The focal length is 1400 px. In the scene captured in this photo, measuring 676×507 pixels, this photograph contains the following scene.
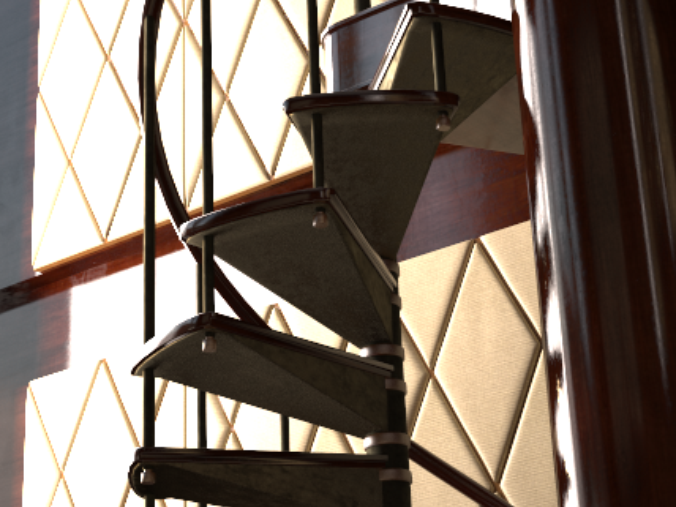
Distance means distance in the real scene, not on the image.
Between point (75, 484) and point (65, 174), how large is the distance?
37.2 inches

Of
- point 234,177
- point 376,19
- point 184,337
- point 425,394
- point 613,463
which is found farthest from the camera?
point 234,177

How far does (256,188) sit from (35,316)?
36.7 inches

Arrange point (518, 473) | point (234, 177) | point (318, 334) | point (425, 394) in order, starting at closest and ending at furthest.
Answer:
point (518, 473)
point (425, 394)
point (318, 334)
point (234, 177)

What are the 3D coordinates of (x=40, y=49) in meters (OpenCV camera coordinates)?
(-0.90, -0.62, 4.47)

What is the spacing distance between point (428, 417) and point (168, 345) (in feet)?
3.25

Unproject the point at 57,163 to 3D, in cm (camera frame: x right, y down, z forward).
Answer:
(-81, -26, 426)

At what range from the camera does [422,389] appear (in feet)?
10.5

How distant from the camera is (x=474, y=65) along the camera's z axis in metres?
2.48

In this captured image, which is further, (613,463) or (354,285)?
(354,285)

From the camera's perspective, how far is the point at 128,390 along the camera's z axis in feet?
12.4

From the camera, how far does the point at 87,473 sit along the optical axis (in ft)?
12.5

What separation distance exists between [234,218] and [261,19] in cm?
171

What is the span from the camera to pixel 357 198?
2492 millimetres

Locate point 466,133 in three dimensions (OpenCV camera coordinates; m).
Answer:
(0.26, -0.25, 2.88)

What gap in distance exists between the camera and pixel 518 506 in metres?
2.94

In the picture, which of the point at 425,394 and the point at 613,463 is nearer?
the point at 613,463

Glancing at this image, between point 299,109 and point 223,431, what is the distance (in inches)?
56.4

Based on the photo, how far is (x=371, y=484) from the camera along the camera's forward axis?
2452mm

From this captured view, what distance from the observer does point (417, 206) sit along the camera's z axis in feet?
11.4

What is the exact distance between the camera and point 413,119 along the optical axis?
233cm

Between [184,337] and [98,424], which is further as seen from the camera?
[98,424]

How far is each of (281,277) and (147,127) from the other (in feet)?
1.30
